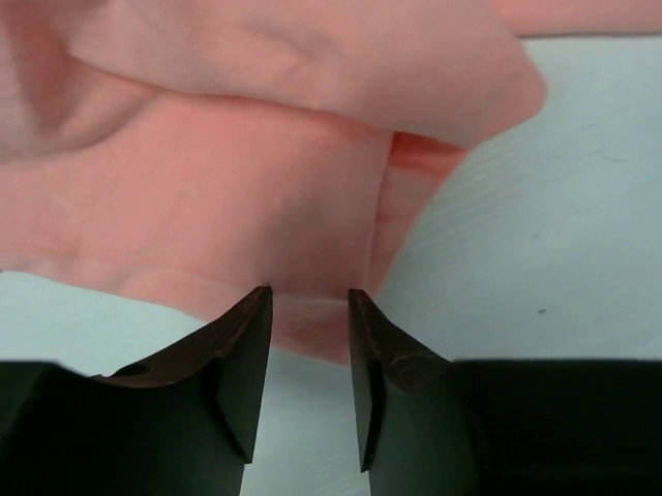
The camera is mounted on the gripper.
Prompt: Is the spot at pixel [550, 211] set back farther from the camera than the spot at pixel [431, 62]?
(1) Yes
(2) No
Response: 1

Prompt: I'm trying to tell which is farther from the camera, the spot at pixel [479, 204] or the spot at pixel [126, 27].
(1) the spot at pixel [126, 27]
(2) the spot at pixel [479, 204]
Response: 2

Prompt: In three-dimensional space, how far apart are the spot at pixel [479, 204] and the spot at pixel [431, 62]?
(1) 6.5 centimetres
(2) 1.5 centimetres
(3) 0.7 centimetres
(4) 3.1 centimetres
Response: 1

